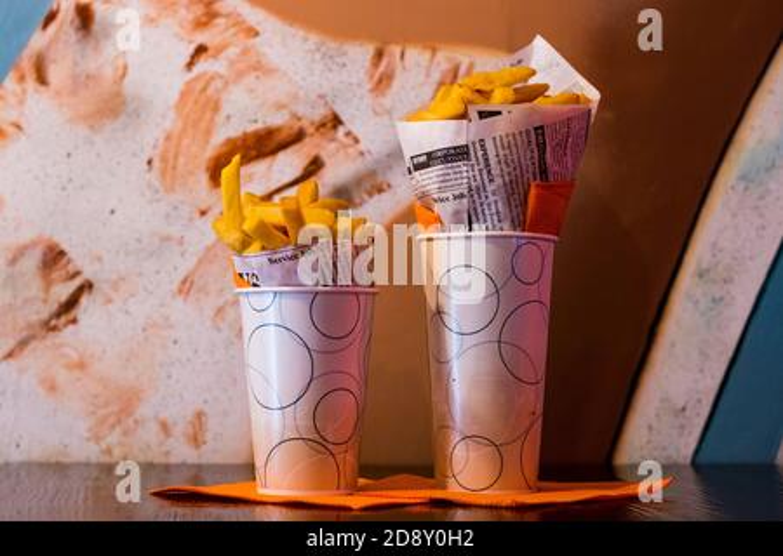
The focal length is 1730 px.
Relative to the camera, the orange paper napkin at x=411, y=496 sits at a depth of 109.9 cm.
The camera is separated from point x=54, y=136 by 134.2 cm.
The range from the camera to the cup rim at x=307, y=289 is 107.6 cm.
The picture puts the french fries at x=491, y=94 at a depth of 111.4 cm.
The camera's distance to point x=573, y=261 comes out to 135.3 cm.
